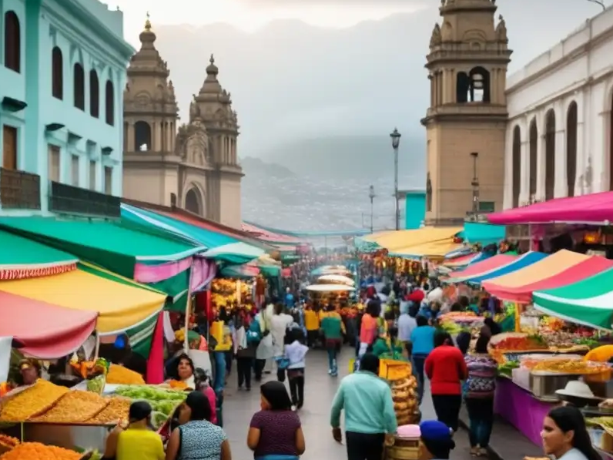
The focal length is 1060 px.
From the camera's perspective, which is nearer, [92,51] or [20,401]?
[20,401]

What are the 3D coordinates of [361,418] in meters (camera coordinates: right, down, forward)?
(0.54, 1.85, 10.39)

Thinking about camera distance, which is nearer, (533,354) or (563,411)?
(563,411)

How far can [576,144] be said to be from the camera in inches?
1246

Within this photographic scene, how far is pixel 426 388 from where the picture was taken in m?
20.9

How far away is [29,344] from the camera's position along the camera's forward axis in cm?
747

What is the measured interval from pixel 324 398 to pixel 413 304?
7.95 metres

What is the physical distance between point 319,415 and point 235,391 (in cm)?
352

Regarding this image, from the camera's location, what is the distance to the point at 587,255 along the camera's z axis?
1787cm

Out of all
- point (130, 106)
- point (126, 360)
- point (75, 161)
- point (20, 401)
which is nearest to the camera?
point (20, 401)

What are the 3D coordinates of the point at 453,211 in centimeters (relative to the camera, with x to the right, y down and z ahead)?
(632, -79, 4515)

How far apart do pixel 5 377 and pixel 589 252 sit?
16.3m

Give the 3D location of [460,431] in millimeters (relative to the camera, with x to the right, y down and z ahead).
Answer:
(2348, 3069, 16002)

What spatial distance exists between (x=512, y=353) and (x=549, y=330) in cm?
406

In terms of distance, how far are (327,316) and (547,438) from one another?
63.7ft

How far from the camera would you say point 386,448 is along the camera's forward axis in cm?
1267

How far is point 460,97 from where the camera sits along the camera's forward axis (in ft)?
147

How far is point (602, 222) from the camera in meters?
16.0

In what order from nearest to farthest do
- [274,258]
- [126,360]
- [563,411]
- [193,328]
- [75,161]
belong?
[563,411], [126,360], [193,328], [75,161], [274,258]

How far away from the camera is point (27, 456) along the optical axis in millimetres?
8668

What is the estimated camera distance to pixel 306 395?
67.0 ft

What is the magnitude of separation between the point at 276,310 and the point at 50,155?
6204mm

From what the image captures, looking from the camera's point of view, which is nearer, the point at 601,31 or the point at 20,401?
the point at 20,401
